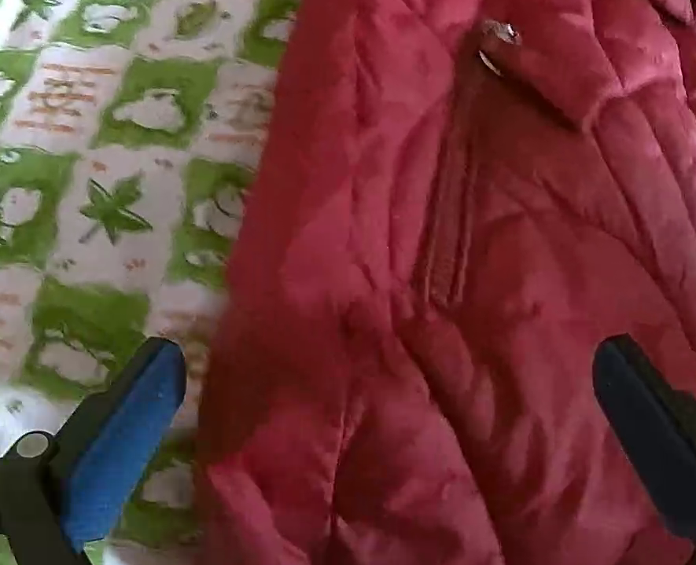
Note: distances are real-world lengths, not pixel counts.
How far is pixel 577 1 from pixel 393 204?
15.7 centimetres

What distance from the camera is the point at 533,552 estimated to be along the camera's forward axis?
0.13 m

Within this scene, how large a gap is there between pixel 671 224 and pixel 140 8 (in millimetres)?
242

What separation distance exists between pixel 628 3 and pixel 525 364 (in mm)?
219

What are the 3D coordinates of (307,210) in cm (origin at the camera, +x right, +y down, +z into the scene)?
(-1.2, -2.1, 14.0)

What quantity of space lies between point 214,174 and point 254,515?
0.11 meters

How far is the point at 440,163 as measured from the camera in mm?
155

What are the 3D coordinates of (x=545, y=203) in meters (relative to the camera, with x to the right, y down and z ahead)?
(0.070, -0.027, 0.159)

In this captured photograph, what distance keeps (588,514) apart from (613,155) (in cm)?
13.6

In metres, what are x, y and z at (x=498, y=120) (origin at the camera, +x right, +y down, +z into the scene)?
(0.055, -0.059, 0.165)

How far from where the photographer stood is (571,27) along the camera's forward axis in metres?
0.18

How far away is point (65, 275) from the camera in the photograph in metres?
0.13

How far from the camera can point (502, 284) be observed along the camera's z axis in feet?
0.50

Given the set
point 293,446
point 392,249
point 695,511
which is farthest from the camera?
point 392,249

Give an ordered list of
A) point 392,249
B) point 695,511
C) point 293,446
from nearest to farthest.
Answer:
point 695,511 → point 293,446 → point 392,249

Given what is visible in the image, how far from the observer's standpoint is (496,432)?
13.7cm

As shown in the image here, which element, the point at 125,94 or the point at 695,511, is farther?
the point at 125,94

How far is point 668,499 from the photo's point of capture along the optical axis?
68 mm

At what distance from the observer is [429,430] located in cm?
13.4

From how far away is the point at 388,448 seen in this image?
131 mm

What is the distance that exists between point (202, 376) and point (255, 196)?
5.7cm

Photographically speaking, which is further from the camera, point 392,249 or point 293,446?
point 392,249
